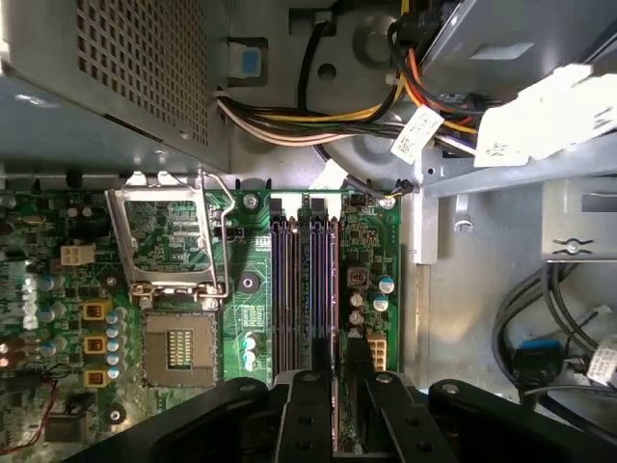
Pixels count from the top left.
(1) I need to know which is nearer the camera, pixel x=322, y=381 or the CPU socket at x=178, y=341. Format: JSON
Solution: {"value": "pixel x=322, y=381"}
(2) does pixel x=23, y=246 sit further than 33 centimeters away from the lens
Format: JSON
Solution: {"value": false}
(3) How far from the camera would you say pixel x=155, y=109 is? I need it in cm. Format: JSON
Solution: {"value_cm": 11.6}
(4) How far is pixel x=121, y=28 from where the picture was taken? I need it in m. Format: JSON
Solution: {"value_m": 0.095}
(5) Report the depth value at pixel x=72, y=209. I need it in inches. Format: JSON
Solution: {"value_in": 7.5}
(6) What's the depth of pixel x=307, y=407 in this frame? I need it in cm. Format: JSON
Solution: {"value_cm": 9.4}
